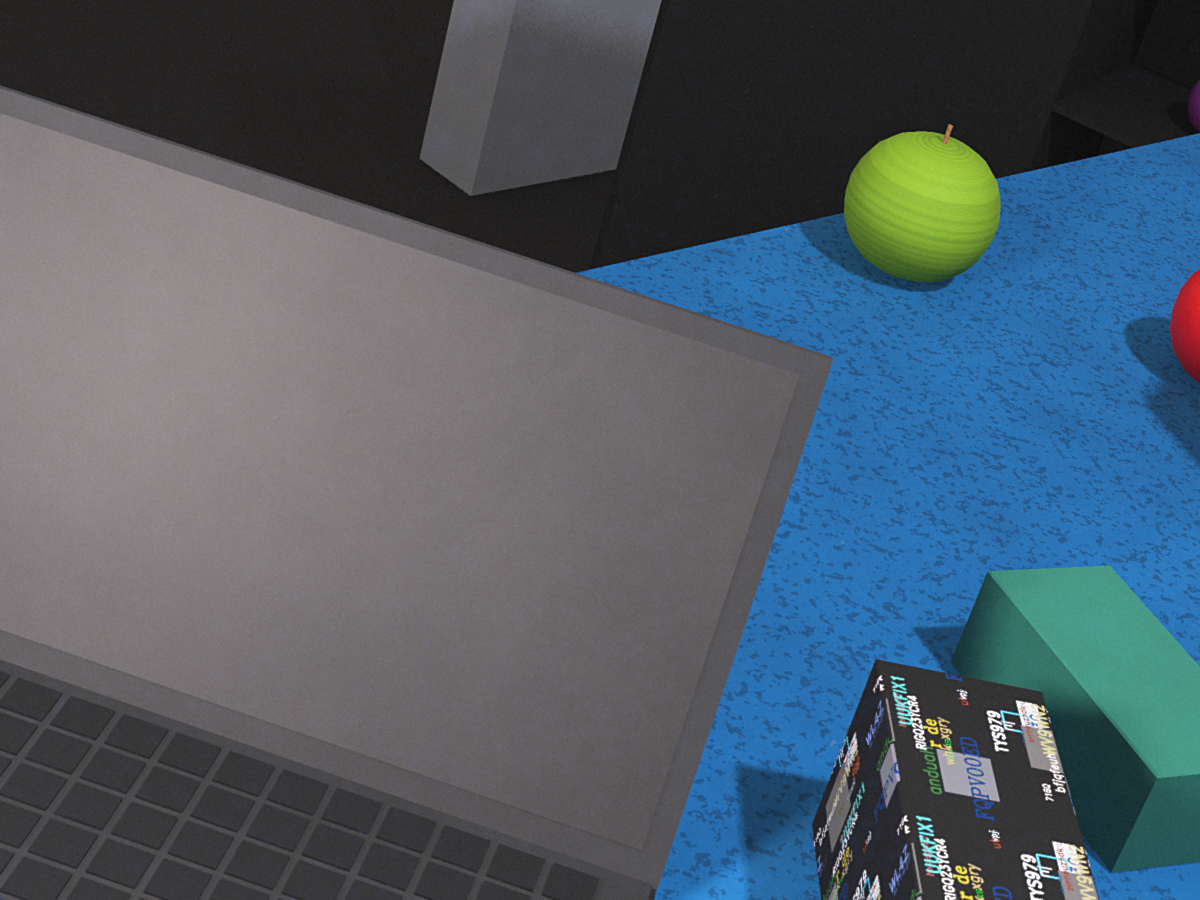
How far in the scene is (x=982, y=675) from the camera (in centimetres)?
88.6

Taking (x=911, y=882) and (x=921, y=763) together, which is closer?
(x=911, y=882)

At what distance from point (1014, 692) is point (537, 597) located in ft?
0.552

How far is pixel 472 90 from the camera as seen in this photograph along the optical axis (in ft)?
10.238

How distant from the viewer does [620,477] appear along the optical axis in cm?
73.4

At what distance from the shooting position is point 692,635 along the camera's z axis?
0.733 meters

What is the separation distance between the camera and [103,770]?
71.5cm

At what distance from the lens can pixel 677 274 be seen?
114.5 cm

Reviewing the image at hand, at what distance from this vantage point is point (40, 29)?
3.303m

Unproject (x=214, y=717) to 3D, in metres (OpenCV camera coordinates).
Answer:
(-0.130, 0.090, 0.745)

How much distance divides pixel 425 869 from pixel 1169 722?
291mm

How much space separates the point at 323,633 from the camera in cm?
74.2

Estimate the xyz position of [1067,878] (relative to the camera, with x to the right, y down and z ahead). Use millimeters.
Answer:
(144, 132, 683)

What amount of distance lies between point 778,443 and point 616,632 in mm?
82

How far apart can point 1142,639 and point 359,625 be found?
31.9 centimetres

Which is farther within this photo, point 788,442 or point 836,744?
point 836,744

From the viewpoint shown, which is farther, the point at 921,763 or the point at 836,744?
the point at 836,744
